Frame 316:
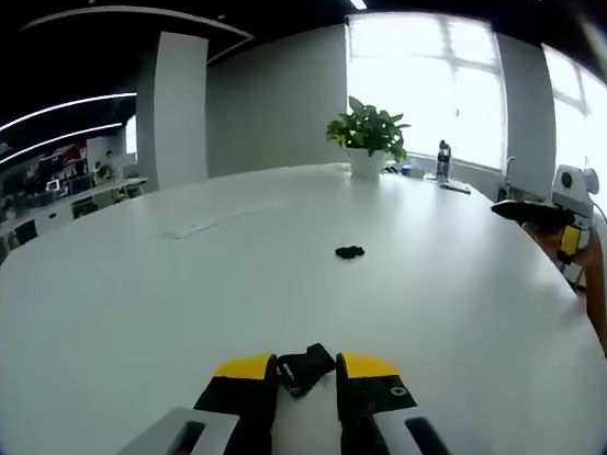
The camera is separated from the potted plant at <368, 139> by 89.1 centimeters.
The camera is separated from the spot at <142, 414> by 7.2 centimeters.
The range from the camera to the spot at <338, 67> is 213.2 centimeters.
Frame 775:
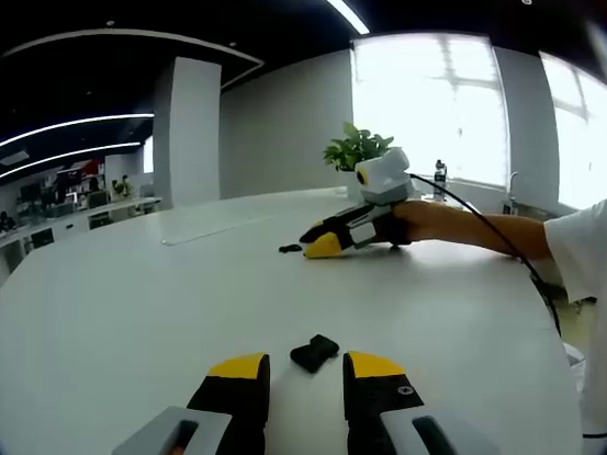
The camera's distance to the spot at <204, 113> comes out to 262.1 centimeters.
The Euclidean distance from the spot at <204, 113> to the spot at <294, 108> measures 118.4 centimeters.
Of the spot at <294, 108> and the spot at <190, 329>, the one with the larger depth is the spot at <294, 108>.
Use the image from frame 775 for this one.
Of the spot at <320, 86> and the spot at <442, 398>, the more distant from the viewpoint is the spot at <320, 86>.
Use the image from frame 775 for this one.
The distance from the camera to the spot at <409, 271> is 27.2 centimeters.
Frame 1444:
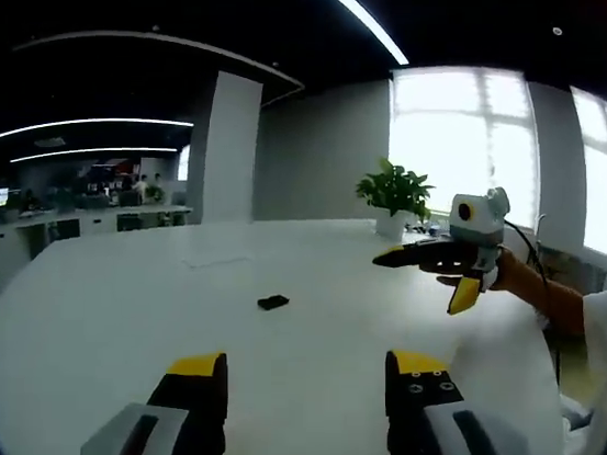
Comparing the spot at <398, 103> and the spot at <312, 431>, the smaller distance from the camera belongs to the spot at <312, 431>.
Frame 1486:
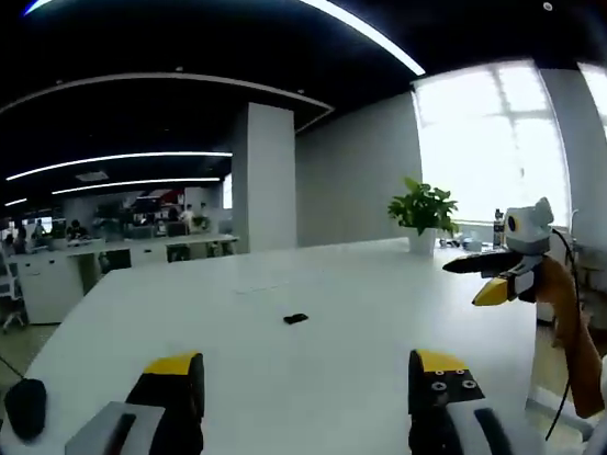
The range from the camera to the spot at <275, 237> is 325.4 centimeters.
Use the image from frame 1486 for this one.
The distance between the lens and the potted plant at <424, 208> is 98.7 centimeters.
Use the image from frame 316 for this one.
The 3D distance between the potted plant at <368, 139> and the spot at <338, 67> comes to 189.8 centimeters.
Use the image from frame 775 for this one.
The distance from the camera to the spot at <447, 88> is 175.5 centimeters.
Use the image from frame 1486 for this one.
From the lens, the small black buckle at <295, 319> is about 38.2 centimeters away.
